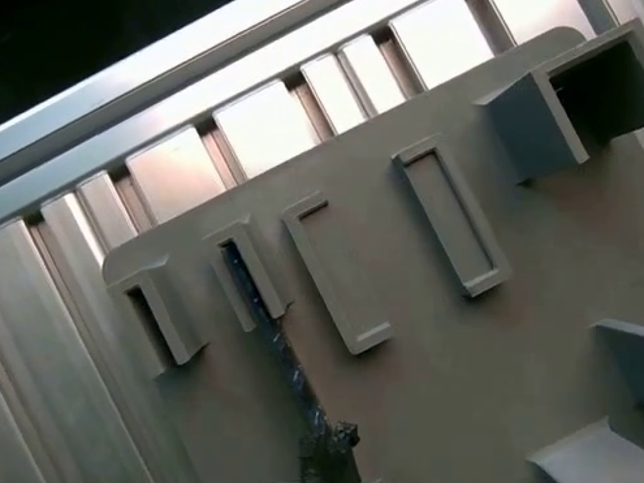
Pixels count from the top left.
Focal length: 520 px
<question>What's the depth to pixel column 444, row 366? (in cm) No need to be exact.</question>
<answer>Approx. 20cm.</answer>
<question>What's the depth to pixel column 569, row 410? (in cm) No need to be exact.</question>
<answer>Approx. 20cm.</answer>
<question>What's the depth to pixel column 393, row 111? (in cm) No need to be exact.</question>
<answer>Approx. 20cm.</answer>
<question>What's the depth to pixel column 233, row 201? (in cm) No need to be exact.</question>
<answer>Approx. 20cm.</answer>
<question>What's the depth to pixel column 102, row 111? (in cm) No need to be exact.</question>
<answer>Approx. 20cm.</answer>
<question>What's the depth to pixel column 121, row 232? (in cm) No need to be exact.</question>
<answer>Approx. 20cm.</answer>
